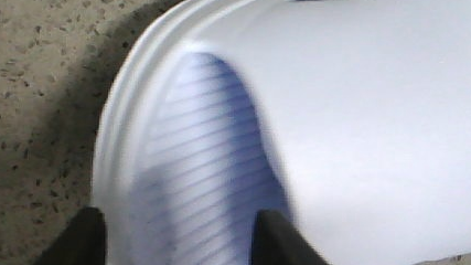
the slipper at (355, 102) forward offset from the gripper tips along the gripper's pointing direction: 1.4in
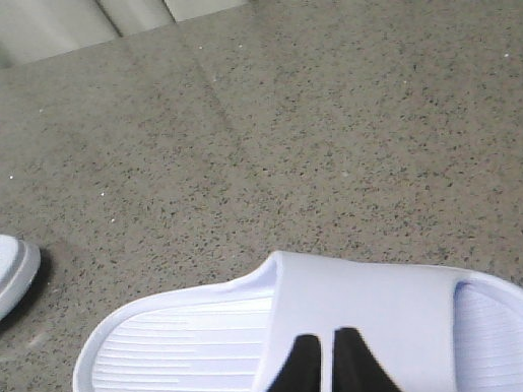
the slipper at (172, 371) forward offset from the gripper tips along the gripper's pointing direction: 4.3in
